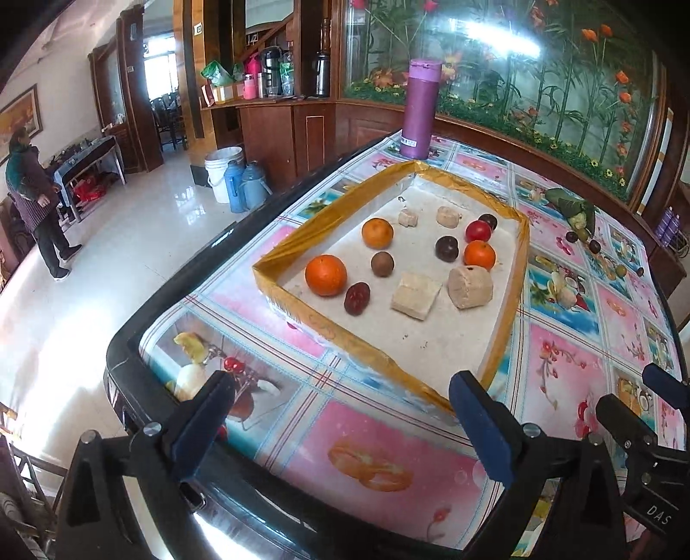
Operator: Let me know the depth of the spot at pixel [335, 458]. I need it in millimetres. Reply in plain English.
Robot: Close to 141 mm.
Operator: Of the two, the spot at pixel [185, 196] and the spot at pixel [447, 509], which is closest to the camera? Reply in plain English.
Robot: It's the spot at pixel [447, 509].
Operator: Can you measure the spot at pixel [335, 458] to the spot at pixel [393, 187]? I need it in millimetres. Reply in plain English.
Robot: Looks like 318 mm.
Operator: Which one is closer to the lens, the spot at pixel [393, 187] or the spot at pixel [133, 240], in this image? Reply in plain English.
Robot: The spot at pixel [393, 187], by the look of it.
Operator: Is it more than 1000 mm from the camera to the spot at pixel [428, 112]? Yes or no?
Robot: no
